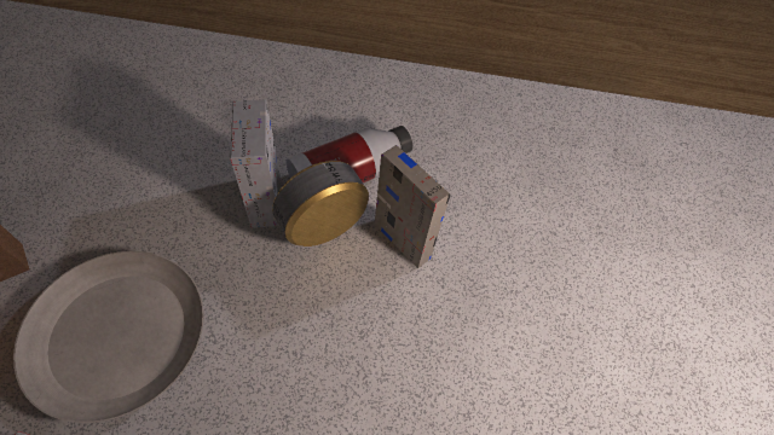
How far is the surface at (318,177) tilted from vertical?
approximately 89 degrees
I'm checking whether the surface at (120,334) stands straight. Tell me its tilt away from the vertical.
approximately 90 degrees
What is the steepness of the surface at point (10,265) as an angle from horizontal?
approximately 90 degrees
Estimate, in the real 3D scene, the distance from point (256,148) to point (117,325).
approximately 19 centimeters
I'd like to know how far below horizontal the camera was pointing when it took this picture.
approximately 58 degrees
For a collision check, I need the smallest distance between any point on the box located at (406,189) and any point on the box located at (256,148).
approximately 9 centimeters
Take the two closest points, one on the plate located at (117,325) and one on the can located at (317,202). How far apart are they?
approximately 9 centimeters
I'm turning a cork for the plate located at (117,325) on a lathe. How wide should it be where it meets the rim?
approximately 14 centimeters
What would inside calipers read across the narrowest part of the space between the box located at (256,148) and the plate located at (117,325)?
approximately 7 centimeters
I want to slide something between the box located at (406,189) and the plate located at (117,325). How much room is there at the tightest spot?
approximately 17 centimeters
